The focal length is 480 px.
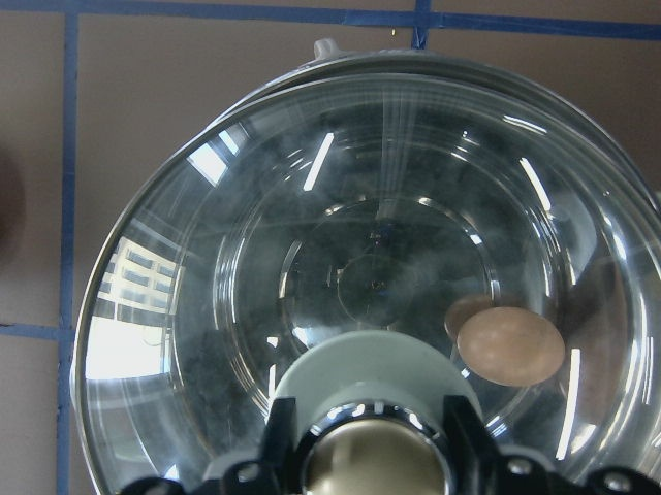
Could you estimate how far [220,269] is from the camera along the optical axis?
241 millimetres

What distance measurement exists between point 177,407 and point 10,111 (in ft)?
0.872

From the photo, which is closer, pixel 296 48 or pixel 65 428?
pixel 296 48

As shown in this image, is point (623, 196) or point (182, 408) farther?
point (182, 408)

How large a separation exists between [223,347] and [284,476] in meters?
0.136

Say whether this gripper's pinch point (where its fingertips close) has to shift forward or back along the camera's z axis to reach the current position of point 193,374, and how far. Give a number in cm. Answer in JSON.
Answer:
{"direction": "forward", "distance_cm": 7.1}

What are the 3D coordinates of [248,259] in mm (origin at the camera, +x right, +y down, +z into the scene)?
(-47, 8, 255)

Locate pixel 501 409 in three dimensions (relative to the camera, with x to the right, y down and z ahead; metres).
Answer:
(0.094, 0.095, 0.274)

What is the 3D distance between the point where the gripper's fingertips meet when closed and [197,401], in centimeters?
10.6

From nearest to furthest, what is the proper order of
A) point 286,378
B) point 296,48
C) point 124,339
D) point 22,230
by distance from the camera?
1. point 286,378
2. point 124,339
3. point 296,48
4. point 22,230

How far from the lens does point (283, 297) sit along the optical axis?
10.92 inches

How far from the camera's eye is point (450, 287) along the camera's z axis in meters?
0.282

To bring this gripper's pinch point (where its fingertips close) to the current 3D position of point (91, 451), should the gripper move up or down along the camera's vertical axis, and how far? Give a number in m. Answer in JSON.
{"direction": "down", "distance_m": 0.023}

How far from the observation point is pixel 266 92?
19.2cm

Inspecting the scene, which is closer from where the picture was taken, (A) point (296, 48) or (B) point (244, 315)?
(B) point (244, 315)

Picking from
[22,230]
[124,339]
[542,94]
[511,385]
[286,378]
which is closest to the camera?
[286,378]

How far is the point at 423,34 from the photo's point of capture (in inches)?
12.27

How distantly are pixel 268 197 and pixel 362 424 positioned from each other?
0.453ft

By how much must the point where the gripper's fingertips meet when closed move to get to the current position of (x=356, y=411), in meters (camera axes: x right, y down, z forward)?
(-0.005, -0.012, -0.024)

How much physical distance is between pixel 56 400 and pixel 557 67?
42.9 cm

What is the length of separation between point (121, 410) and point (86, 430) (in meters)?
0.015

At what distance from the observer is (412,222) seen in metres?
0.272

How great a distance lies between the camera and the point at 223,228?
23.1cm

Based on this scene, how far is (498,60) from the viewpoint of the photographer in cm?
30.9

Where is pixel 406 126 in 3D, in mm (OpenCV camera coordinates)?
(32, -54, 218)

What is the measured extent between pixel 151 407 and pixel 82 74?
24.9 cm

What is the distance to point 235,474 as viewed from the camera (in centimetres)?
10.9
